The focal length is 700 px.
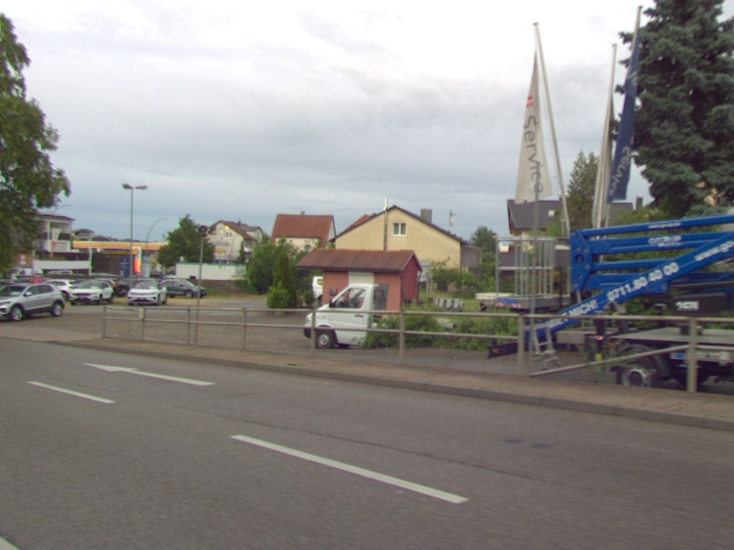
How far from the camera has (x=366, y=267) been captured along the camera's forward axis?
1381 inches

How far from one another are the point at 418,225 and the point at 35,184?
34332 mm

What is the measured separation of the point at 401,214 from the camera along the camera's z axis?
2562 inches

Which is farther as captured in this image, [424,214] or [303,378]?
[424,214]

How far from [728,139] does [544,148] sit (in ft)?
14.1

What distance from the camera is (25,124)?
37.6 m

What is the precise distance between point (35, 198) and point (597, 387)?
35025 millimetres

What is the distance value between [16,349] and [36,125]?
21.5 m

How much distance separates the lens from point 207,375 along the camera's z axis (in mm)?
12623

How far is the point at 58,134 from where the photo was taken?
38.4 m

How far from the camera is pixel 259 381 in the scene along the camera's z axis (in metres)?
11.5

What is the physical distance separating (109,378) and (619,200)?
36.8ft

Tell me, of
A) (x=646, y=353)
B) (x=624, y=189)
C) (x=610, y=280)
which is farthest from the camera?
(x=624, y=189)

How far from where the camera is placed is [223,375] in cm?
1228

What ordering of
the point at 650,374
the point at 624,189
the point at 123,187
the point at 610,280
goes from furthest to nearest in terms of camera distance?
the point at 123,187
the point at 624,189
the point at 610,280
the point at 650,374

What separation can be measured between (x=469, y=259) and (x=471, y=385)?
55.8 meters

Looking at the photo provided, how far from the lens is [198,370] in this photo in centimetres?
1327

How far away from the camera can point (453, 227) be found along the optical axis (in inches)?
2854

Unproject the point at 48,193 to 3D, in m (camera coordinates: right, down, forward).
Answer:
(-16.37, -4.11, 38.73)

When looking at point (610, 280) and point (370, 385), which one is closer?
point (370, 385)

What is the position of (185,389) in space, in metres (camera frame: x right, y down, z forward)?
(-2.57, 1.61, 10.48)

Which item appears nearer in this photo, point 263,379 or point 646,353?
point 646,353

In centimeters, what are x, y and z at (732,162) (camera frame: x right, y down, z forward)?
(871, -262, 1570)
